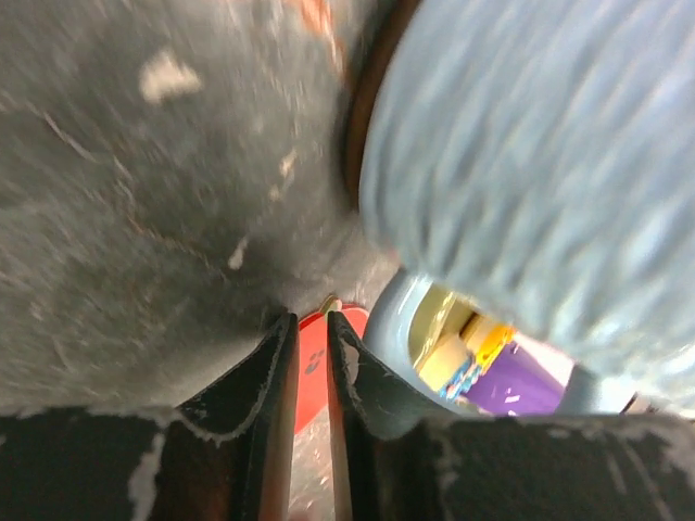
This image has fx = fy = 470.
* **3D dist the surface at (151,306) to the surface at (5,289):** 3 cm
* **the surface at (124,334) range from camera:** 9 cm
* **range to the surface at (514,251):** 9 cm
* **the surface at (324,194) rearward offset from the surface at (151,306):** 3 cm
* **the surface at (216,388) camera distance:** 9 cm
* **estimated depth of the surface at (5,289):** 7 cm
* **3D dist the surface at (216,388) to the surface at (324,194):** 6 cm
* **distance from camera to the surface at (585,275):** 9 cm
